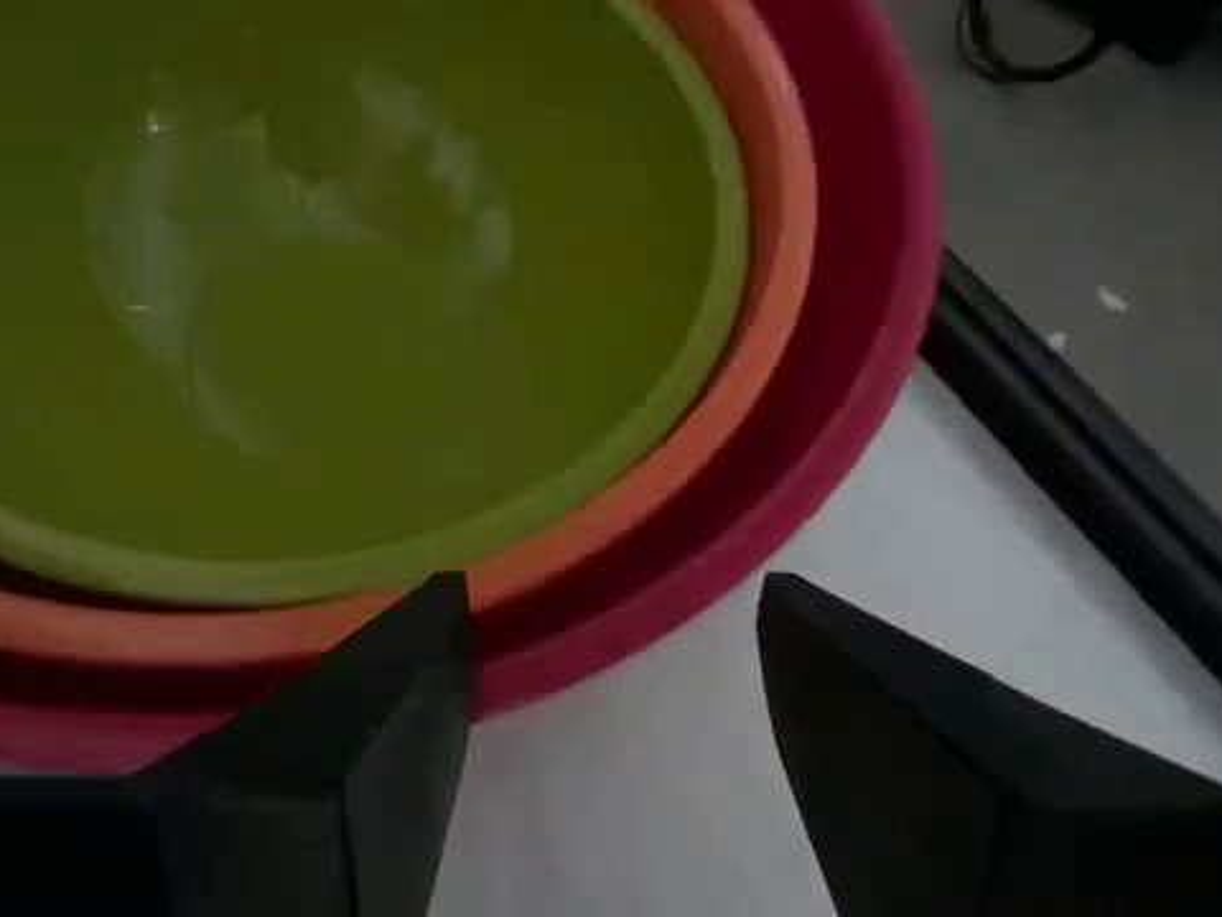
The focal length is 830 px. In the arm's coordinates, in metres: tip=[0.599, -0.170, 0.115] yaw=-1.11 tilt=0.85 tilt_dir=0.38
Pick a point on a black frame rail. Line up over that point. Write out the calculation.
Black frame rail: pixel (1136, 513)
Where the gripper would land: (598, 626)
Error right in the picture: about 0.180 m
Error up in the picture: about 0.069 m
Picture right, in the arm's axes = (cos(yaw), sin(yaw)) = (cos(-1.11), sin(-1.11)) = (0.445, -0.896)
Picture up, in the arm's axes = (-sin(yaw), cos(yaw)) = (0.896, 0.445)
Move = error right * picture right + error up * picture up = 0.180 * (0.445, -0.896) + 0.069 * (0.896, 0.445) = (0.142, -0.131) m
Target = tip + move = (0.599, -0.170) + (0.142, -0.131) = (0.741, -0.301) m
Distance to move = sqrt(0.142^2 + (-0.131)^2) = 0.193 m
Lined up before moving (within 0.02 m)? 0.193 >= 0.02, so no
